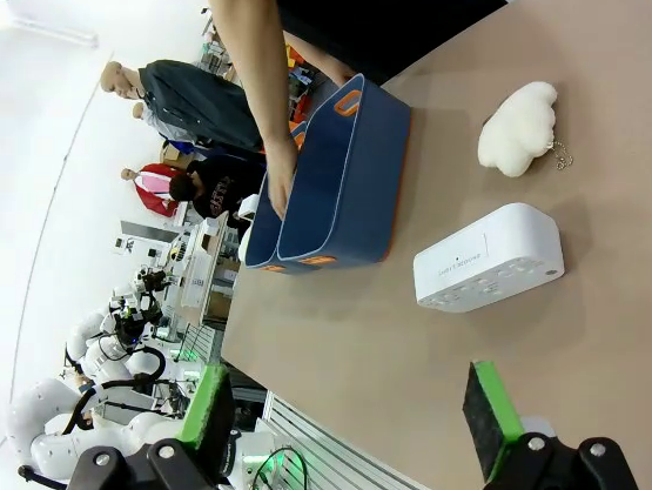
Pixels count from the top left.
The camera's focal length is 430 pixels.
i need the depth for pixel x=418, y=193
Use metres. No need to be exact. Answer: 0.56 m
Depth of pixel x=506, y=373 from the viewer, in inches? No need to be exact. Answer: 14 in
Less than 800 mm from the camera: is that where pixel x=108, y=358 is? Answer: no
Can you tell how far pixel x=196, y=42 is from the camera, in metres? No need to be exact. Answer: 5.02 m
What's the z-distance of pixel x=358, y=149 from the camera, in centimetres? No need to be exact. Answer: 57 cm
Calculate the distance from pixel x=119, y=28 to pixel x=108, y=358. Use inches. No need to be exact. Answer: 201 in
